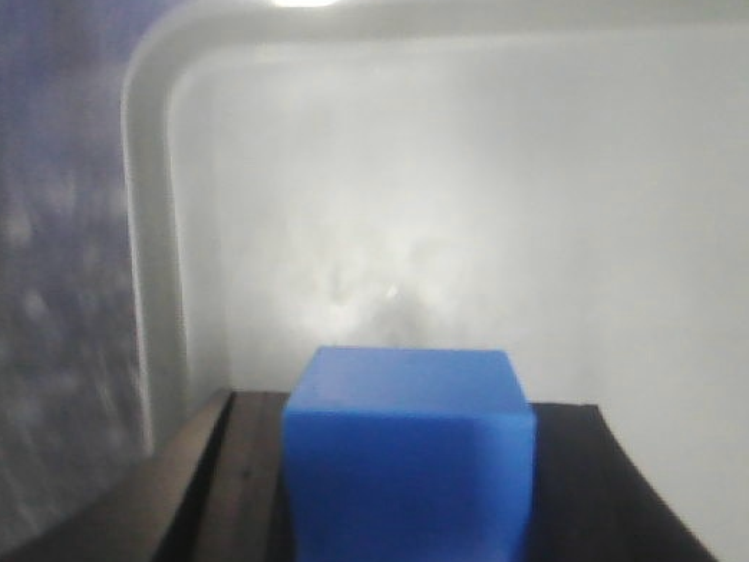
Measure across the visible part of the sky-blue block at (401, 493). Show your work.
Actual size ≈ 3.2 cm
Edges: (289, 489), (530, 498)
Size in pixels = √((530 − 289)² + (498 − 489)²) = 241 px
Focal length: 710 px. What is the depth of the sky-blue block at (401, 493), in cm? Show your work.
Depth = focal length × actual size / size in pixels = 710 × 3.2 / 241 = 9.4 cm
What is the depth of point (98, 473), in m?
0.217
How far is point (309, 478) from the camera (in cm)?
9.5
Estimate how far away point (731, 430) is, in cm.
22.9
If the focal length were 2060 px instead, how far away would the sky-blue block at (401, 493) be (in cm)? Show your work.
Depth = focal length × actual size / size in pixels = 2060 × 3.2 / 241 = 27.4 cm
